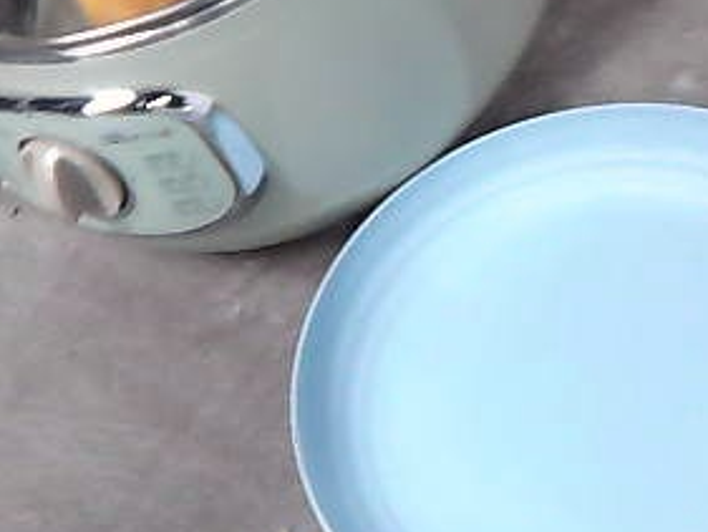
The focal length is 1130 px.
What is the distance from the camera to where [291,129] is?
377 millimetres

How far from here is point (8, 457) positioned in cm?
44.2

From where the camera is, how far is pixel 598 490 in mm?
364

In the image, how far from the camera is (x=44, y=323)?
0.471 m

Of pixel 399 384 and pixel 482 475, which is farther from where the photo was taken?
pixel 399 384

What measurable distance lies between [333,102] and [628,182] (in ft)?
0.368

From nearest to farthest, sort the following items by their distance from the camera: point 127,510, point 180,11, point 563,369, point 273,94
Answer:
point 180,11 < point 273,94 < point 563,369 < point 127,510

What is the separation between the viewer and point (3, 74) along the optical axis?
36.0 cm

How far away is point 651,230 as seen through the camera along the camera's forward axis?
1.331 ft

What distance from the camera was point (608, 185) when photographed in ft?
1.366

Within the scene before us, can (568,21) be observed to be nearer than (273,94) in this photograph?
No

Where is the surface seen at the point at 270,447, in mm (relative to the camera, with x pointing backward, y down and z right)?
(-411, 66, -30)

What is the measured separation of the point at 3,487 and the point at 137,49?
19.4 centimetres

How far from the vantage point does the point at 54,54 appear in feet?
1.149

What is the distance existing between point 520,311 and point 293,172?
93 millimetres

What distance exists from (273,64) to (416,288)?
10.6cm

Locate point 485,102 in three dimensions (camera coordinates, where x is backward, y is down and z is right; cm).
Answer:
(-42.7, -5.9, 4.7)
